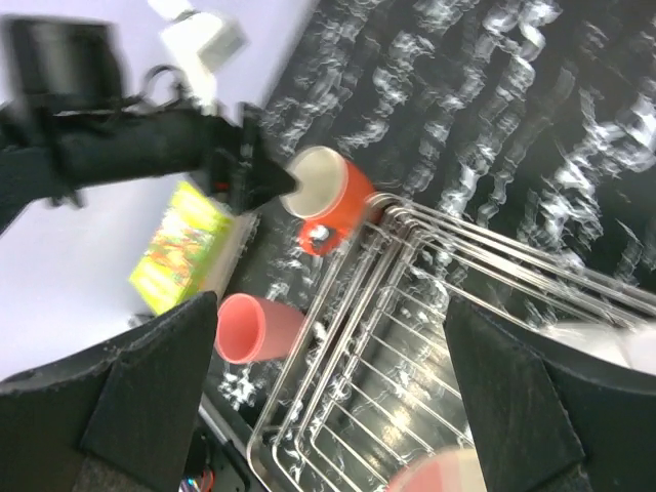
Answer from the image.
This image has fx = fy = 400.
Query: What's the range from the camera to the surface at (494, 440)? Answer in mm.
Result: About 104 mm from the camera.
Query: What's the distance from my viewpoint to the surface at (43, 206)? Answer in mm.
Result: Looks like 581 mm.
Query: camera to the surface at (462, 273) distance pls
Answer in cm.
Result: It's 43.1 cm away.
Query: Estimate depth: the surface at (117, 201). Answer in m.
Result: 0.651 m from the camera.
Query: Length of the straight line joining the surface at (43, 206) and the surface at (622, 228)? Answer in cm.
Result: It comes to 72.1 cm.
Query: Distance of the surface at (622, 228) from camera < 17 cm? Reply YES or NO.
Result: NO
